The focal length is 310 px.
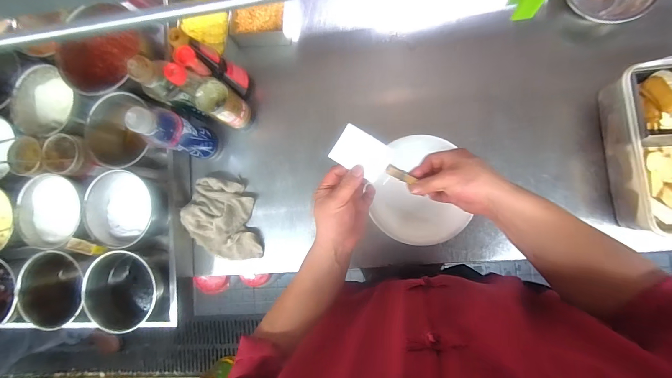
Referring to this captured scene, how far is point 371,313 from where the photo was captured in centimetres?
39.9

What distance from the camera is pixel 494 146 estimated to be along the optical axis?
2.159 ft

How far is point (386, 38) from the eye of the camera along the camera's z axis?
680 millimetres

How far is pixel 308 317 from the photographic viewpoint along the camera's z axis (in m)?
0.422

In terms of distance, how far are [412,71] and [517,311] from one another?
53.0 cm

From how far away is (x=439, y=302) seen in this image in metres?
0.360

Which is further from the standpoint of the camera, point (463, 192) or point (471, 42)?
point (471, 42)

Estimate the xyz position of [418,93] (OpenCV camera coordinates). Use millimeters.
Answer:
(182, -210, 689)

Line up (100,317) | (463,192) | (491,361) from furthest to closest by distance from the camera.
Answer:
(100,317)
(463,192)
(491,361)

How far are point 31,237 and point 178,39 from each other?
571mm

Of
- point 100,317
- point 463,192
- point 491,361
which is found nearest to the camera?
point 491,361

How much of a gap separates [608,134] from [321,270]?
0.598m

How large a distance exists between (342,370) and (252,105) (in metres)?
0.597

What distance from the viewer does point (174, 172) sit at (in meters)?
0.708

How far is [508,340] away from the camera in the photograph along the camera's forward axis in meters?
0.273

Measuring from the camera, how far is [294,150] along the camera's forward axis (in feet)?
2.271

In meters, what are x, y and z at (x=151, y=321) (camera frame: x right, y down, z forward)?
(-0.366, 0.263, 0.623)

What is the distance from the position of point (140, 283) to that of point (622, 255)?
0.823 meters

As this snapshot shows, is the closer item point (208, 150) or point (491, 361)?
point (491, 361)

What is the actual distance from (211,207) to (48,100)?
465 millimetres

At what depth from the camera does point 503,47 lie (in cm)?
64.9

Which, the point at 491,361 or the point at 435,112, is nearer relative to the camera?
the point at 491,361

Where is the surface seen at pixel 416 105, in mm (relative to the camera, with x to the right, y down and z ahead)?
(178, -184, 690)
